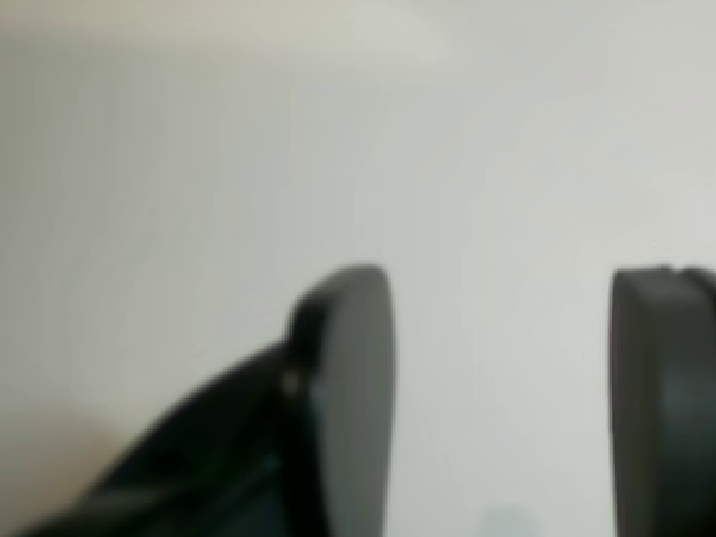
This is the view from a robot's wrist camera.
Prompt: I want to know how far the surface at column 542, row 36 is from the camera.
Response: About 241 millimeters

Prompt: 300 millimeters: is the surface at column 534, row 206 farther than that from the camera? (yes/no)
Response: No

Prompt: What distance is the surface at column 508, row 61 from the camera at?
Response: About 243 millimeters

Prompt: What's farther from the viewpoint: the surface at column 282, row 394 or the surface at column 490, row 235?
Response: The surface at column 490, row 235

Prompt: Report the depth value at the surface at column 317, row 173.
Response: About 259 millimeters

Prompt: distance from camera to the surface at column 649, row 355?
Response: About 90 millimeters

